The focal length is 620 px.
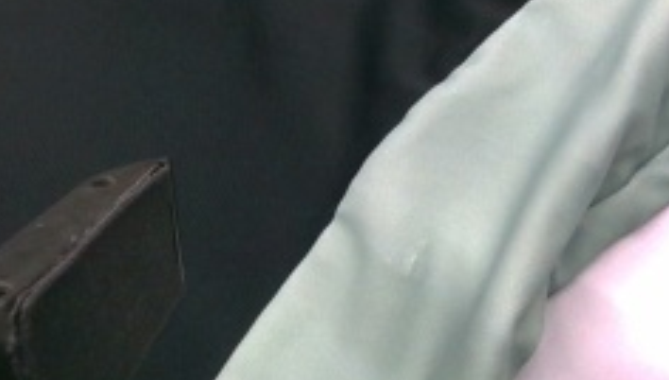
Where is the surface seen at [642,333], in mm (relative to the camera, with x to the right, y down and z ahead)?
(62, 29, 121)

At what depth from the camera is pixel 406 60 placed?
15.9 cm

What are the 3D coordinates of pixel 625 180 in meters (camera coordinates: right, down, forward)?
(0.065, -0.002, 0.132)

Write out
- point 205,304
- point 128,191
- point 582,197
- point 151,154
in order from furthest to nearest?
point 151,154 > point 205,304 > point 582,197 > point 128,191

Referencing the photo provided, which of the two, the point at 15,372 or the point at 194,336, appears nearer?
the point at 15,372

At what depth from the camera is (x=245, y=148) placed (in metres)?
0.165

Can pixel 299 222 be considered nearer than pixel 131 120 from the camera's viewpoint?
Yes

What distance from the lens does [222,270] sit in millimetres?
148

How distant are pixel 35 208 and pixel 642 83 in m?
0.153

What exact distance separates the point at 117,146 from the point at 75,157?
12mm

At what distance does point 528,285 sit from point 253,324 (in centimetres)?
5.9

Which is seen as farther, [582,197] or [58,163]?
[58,163]

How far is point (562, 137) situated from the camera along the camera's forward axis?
5.04 inches

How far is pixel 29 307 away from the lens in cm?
6.3

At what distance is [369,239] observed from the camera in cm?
13.8

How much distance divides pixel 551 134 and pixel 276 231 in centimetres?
6.7

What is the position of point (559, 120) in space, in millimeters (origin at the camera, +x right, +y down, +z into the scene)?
(49, -15, 130)

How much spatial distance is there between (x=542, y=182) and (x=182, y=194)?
0.089 metres

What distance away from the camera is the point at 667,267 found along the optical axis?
0.414 ft

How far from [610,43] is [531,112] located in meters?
0.024

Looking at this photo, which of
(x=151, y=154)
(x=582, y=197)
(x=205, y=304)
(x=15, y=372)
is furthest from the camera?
(x=151, y=154)

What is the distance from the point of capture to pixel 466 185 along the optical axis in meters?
0.132

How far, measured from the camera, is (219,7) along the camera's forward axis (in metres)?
0.196
